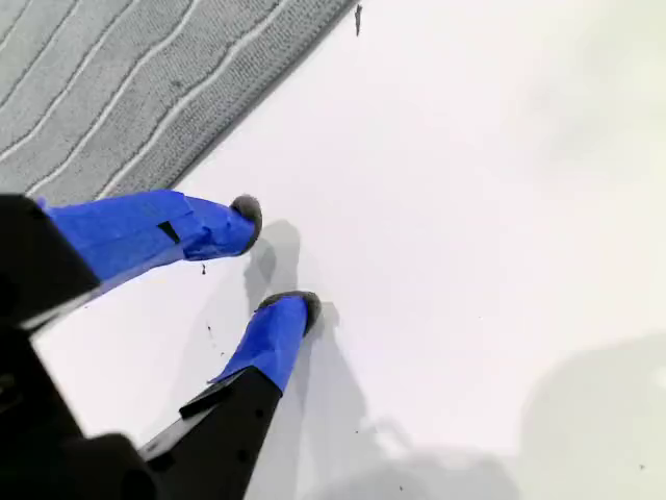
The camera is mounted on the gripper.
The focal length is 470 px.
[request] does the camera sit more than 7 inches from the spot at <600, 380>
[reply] No.
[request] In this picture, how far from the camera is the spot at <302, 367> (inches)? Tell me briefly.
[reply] 5.8 inches, roughly.
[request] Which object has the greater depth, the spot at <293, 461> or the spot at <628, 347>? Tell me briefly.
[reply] The spot at <293, 461>, it's more distant.
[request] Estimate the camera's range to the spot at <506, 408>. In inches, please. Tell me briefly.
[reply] Depth: 4.7 inches.
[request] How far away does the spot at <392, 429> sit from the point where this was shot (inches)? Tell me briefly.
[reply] 5.2 inches from the camera.
